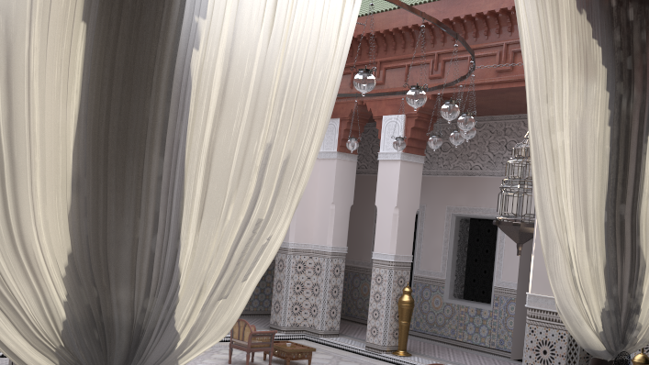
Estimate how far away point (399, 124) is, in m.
4.78
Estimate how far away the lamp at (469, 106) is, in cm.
391.0
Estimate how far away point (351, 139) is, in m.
5.03
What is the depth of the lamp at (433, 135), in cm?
452.8
